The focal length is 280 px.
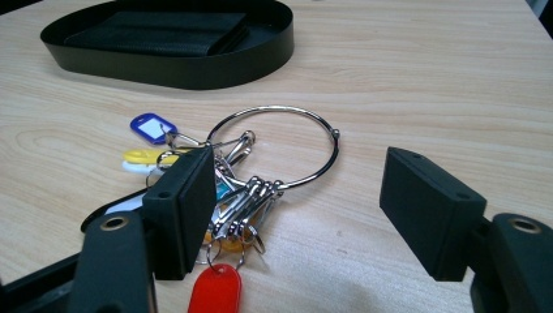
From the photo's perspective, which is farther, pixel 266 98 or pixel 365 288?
pixel 266 98

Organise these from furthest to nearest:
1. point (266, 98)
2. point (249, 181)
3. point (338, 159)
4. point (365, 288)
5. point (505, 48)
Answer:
point (505, 48) > point (266, 98) > point (338, 159) > point (249, 181) > point (365, 288)

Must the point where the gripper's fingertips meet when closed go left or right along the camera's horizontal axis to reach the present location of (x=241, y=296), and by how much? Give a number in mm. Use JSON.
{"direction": "left", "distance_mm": 23}

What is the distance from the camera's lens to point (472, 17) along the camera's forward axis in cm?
31.2

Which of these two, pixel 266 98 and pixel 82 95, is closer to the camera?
pixel 266 98

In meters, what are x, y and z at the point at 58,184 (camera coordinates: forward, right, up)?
(0.180, -0.139, -0.017)

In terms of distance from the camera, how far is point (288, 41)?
26.1 centimetres

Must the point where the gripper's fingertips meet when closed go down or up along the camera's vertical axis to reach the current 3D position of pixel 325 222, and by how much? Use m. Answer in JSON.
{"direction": "down", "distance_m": 0.025}

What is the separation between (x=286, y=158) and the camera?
0.585ft

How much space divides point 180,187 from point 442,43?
0.299m

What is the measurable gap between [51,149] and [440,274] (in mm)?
250

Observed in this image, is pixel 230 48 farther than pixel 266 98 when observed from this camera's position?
Yes

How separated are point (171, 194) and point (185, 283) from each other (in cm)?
7.5

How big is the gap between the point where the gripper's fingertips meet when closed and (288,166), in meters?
0.062

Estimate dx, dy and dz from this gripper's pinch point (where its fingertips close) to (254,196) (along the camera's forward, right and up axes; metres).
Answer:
(0.027, -0.019, -0.011)

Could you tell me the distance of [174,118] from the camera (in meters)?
0.221

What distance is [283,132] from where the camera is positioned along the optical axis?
0.198 metres

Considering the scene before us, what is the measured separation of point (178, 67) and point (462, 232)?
0.230 m

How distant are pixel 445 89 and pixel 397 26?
0.435ft

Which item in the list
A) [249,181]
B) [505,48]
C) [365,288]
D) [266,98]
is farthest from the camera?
[505,48]

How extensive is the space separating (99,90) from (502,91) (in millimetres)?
340

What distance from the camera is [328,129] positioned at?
19.5cm

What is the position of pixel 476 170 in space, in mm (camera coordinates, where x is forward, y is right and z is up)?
(159, 114, -7)

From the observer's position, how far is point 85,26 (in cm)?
36.8

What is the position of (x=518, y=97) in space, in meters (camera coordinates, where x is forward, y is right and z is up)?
(0.204, 0.176, 0.044)

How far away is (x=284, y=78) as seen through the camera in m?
0.250

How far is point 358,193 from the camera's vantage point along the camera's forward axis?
0.154 metres
